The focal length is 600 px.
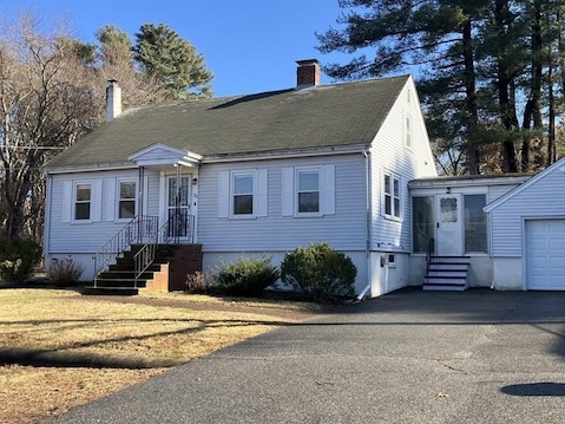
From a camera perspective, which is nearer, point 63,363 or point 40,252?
point 63,363

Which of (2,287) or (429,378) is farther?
(2,287)

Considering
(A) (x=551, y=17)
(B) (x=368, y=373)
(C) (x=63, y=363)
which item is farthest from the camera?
(A) (x=551, y=17)

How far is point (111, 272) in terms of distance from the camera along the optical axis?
17291 mm

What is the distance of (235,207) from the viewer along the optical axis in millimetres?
18815

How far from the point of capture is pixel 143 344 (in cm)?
938

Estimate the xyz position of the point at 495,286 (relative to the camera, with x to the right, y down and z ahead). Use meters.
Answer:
(6.44, 2.24, 17.93)

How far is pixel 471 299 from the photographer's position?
51.2 ft

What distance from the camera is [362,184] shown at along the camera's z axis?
1698cm

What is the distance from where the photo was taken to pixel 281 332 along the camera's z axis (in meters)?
10.6

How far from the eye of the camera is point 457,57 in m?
28.7

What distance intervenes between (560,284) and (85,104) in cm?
2658

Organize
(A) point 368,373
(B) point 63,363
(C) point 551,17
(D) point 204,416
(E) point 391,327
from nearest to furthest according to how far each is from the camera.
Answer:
(D) point 204,416
(A) point 368,373
(B) point 63,363
(E) point 391,327
(C) point 551,17

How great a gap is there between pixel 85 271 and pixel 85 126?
52.8 ft

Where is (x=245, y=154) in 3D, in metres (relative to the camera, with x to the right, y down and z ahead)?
(-1.10, -1.76, 18.38)

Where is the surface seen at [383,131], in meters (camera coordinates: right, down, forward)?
(3.13, -2.47, 18.40)

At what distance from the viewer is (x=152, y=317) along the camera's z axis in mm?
12014

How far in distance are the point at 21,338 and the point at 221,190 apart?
9736mm

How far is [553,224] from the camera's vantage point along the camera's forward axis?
1744 cm

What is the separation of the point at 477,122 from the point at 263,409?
24.3m

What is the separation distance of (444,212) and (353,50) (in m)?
12.4

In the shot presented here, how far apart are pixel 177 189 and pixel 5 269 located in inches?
231

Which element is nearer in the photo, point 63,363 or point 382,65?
point 63,363
